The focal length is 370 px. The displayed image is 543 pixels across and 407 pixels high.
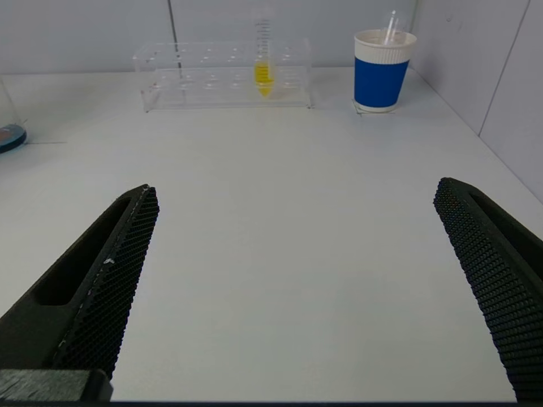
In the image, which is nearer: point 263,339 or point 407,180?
point 263,339

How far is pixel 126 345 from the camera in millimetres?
235

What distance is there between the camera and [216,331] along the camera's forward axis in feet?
0.794

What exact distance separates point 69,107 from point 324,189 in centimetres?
40.9

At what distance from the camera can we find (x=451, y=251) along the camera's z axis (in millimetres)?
296

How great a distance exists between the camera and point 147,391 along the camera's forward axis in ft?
0.693

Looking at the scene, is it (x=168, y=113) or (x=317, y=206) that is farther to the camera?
(x=168, y=113)

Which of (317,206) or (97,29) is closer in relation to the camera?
(317,206)

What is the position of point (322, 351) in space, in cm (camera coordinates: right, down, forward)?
(3.2, 9.3, 23.0)

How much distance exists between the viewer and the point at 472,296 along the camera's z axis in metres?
0.261

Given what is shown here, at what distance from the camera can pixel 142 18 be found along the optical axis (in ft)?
2.016

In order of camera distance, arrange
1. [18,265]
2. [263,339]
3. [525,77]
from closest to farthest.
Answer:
[263,339] → [18,265] → [525,77]

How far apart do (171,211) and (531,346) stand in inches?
11.99

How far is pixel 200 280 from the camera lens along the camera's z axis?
0.277m

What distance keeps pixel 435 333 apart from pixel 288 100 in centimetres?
38.3

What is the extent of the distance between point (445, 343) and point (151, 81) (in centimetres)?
47.2

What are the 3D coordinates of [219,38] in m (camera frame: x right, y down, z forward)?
(-0.090, -0.285, 0.636)

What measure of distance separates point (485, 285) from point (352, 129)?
394mm

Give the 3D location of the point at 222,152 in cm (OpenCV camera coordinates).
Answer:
(-5.8, -5.8, 42.7)

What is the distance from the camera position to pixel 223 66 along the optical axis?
66.2cm

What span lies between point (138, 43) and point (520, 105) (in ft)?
1.901

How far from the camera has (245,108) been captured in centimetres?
52.4

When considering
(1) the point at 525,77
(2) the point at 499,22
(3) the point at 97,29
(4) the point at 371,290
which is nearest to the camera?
(4) the point at 371,290
